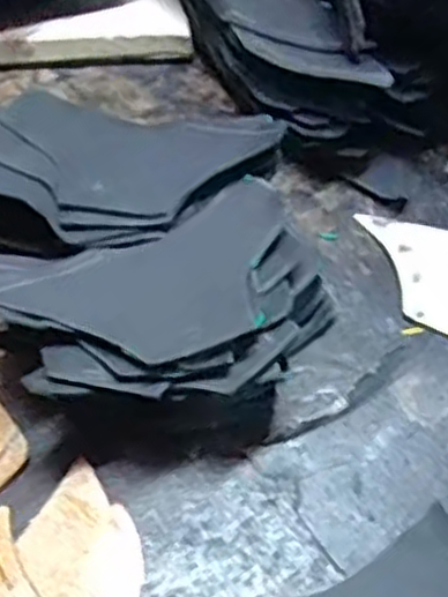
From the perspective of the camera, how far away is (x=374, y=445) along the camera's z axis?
1.369 feet

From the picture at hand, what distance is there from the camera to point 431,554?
37.1cm

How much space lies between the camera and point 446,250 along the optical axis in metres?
0.494

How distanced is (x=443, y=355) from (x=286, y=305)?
0.333 feet

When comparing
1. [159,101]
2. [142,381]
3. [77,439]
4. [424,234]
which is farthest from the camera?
[159,101]

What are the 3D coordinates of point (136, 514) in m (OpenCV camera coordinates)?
(-0.040, 0.099, 0.393)

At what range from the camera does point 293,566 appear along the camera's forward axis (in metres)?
0.377

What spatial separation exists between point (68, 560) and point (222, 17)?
0.336 m

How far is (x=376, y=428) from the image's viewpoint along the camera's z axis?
42.4 cm

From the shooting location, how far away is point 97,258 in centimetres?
42.3

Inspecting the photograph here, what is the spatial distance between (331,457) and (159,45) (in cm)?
32.4

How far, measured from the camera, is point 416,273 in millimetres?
483

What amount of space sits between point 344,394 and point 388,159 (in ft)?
0.598

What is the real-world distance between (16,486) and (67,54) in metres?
0.316

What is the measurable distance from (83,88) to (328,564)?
363 millimetres

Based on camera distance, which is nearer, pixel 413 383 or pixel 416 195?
pixel 413 383

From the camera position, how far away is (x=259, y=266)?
417 millimetres

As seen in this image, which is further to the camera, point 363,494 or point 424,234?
point 424,234

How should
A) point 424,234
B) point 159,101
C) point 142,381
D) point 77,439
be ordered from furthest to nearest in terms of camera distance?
point 159,101 → point 424,234 → point 77,439 → point 142,381

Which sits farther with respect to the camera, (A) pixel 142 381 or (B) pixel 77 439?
(B) pixel 77 439

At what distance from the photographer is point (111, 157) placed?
0.460 meters

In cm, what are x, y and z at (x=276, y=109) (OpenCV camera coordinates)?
(3.2, -11.4, 52.6)

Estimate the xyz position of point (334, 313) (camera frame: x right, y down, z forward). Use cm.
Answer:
(6.0, 0.8, 46.8)
